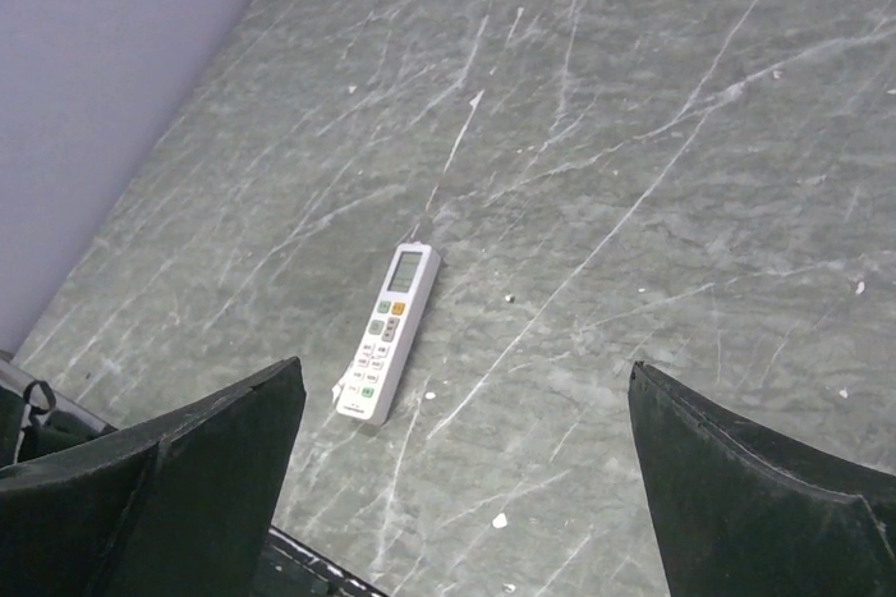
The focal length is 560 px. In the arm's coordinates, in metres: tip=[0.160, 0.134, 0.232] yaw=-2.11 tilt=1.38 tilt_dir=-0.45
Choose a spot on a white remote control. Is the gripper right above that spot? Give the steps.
White remote control: at (371, 384)
Spot straight below the gripper: (631, 497)
Offset right in the image ~ -0.179 m
Offset up in the image ~ 0.090 m
Image right, in the arm's axes = (cos(yaw), sin(yaw)) = (cos(-2.11), sin(-2.11)) = (-0.513, -0.858)
Image up, in the arm's axes = (-sin(yaw), cos(yaw)) = (0.858, -0.513)
Move = offset right * image right + offset up * image up = -0.179 * (-0.513, -0.858) + 0.090 * (0.858, -0.513) = (0.169, 0.107) m
New position = tip + move = (0.160, 0.134) + (0.169, 0.107) = (0.329, 0.241) m
Distance to move = sqrt(0.169**2 + 0.107**2) = 0.200 m
Lined up (within 0.02 m)? 0.200 >= 0.02, so no
